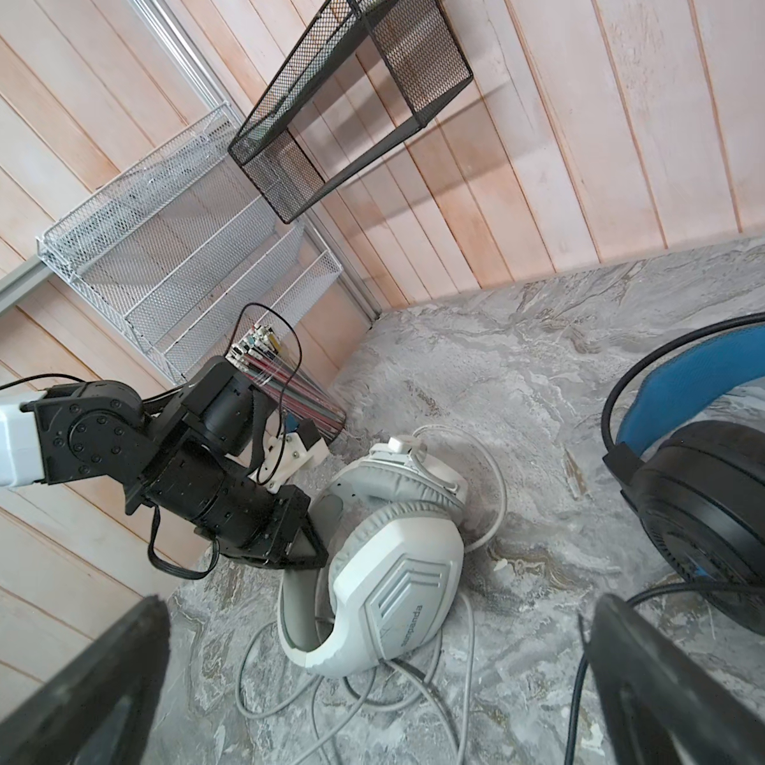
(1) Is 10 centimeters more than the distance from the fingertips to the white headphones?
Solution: No
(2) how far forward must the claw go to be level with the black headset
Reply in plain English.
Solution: The black headset is 7.5 centimeters ahead.
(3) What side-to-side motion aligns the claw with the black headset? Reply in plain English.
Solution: Roughly 16.0 centimeters to the right for the black headset.
